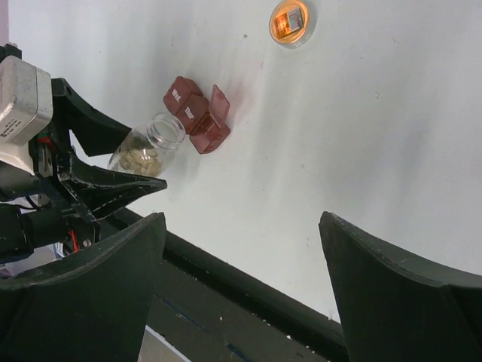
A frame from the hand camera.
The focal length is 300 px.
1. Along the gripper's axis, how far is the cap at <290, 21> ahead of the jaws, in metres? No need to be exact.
0.19m
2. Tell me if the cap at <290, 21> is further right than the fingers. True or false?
True
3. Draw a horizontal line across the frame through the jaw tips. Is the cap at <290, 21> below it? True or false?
False
